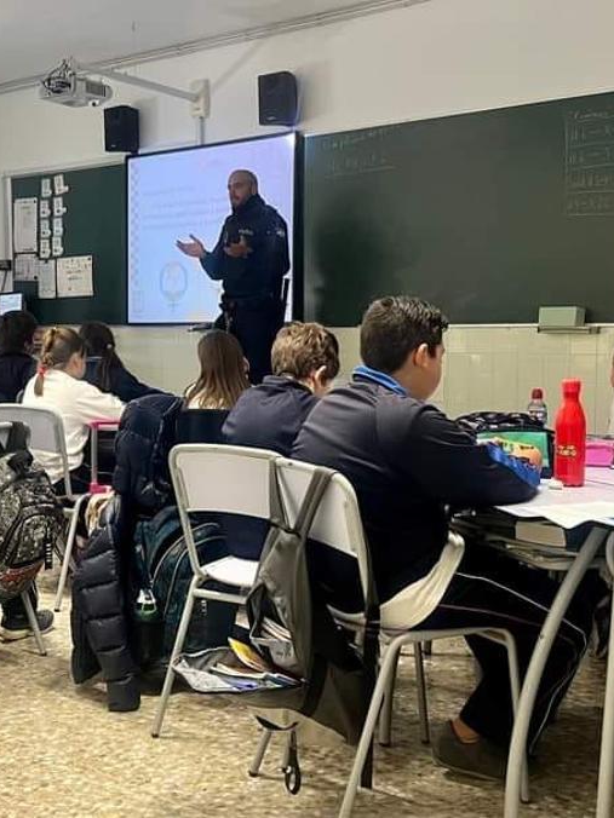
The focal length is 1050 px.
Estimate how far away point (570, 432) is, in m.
2.656
